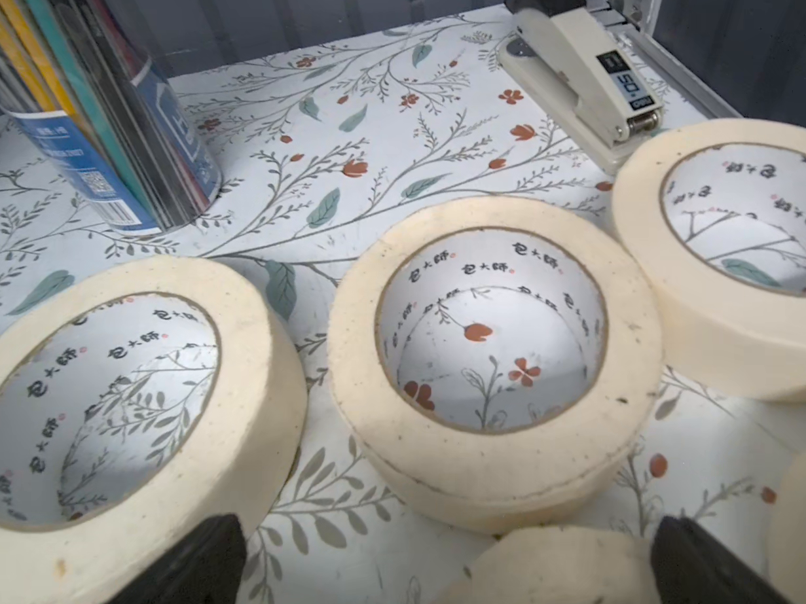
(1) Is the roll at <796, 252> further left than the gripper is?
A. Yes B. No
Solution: B
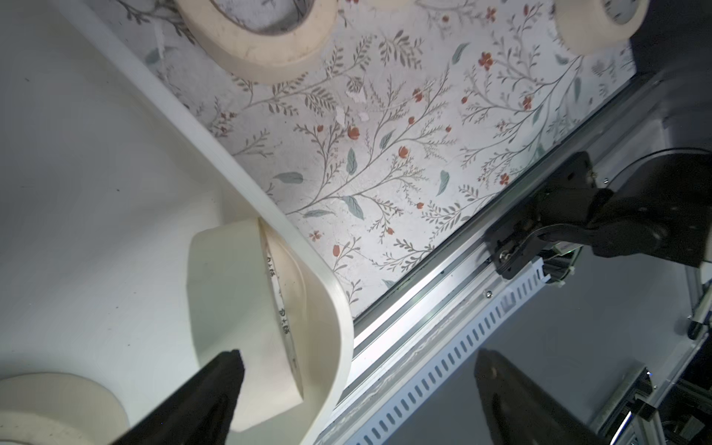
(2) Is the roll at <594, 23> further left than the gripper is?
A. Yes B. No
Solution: B
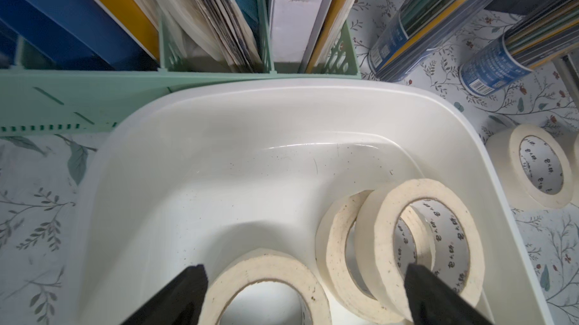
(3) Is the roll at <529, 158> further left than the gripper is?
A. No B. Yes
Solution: A
